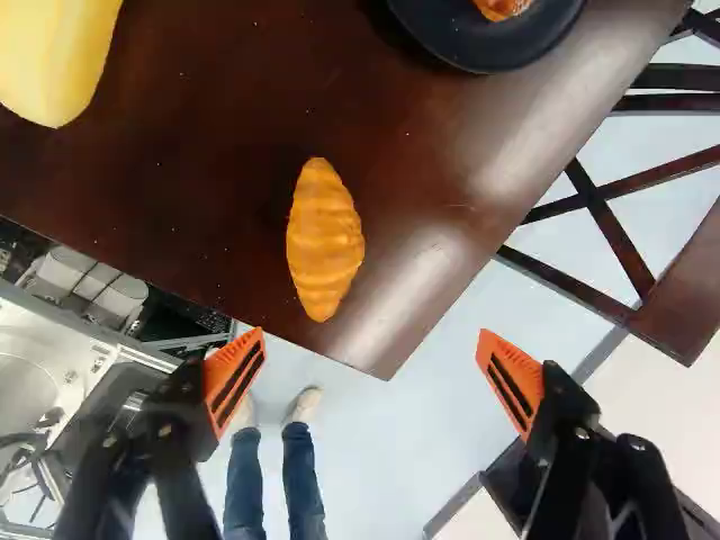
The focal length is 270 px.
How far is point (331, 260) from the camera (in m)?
0.218
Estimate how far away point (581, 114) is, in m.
0.294
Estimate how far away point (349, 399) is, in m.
1.458
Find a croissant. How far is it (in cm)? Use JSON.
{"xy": [325, 240], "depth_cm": 21.1}
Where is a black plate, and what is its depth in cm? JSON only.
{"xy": [457, 43], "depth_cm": 21.8}
